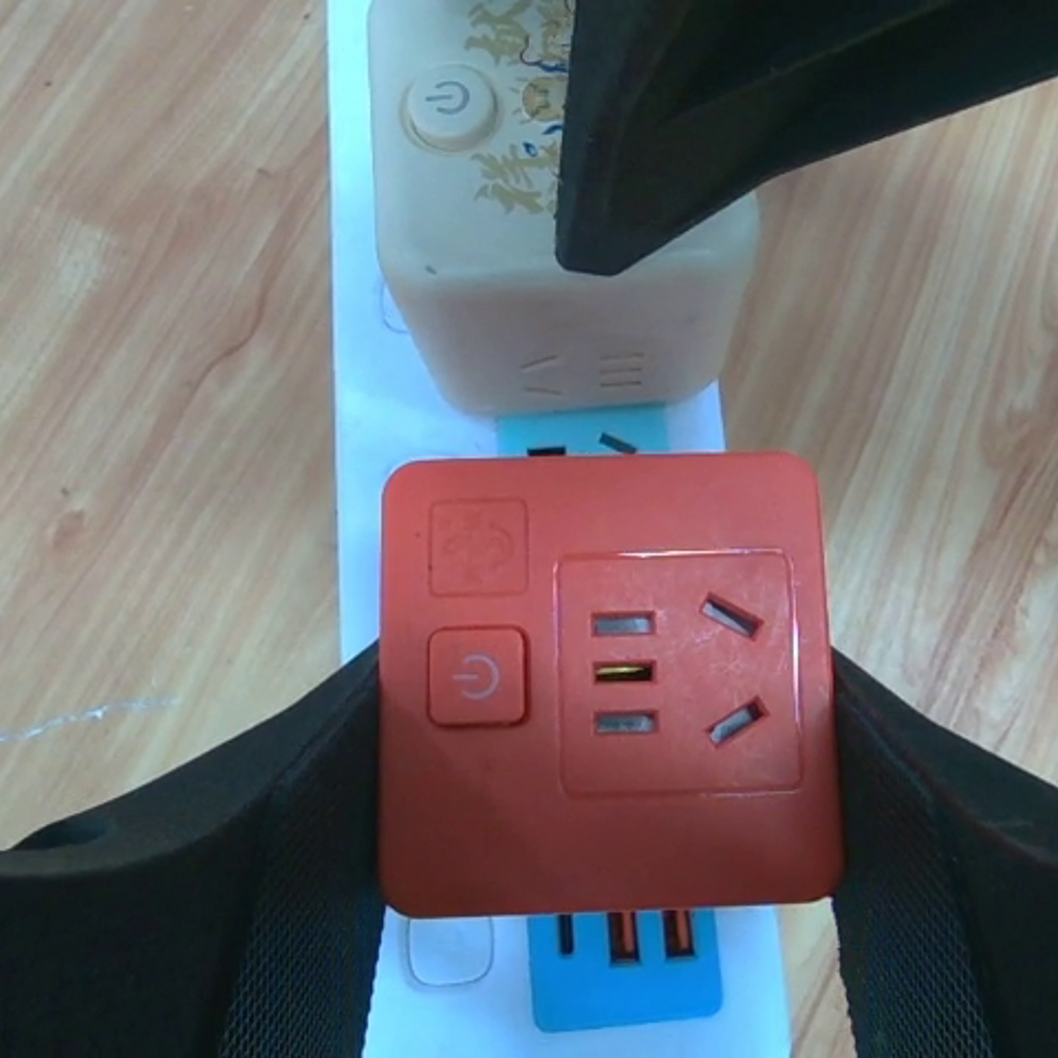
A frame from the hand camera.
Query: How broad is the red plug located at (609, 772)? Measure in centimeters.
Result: 5.7cm.
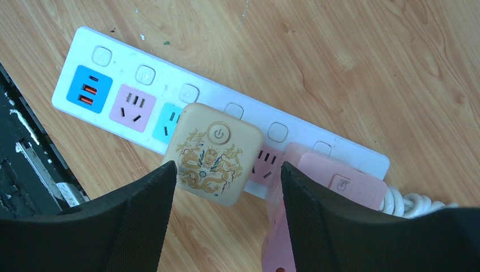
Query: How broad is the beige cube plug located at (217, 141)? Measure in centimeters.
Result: 5.5cm.
